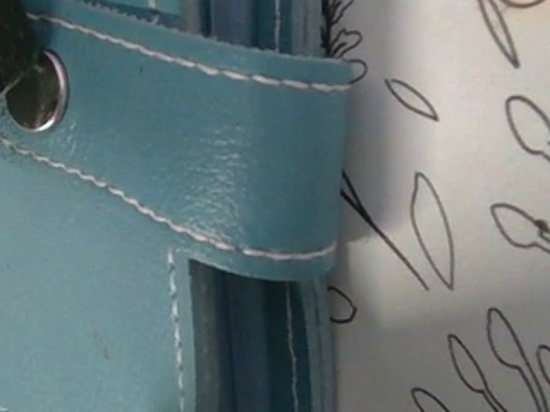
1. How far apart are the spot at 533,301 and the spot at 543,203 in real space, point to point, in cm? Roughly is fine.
Best guess: 1 cm.
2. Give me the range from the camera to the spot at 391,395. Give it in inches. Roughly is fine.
The spot at 391,395 sits about 3 in away.
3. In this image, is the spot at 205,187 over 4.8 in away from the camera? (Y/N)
N
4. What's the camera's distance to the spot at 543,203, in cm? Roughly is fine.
Roughly 7 cm from the viewpoint.
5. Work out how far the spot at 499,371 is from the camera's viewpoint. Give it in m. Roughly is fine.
Maybe 0.07 m.
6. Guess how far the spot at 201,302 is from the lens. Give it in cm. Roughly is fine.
I'd estimate 8 cm.
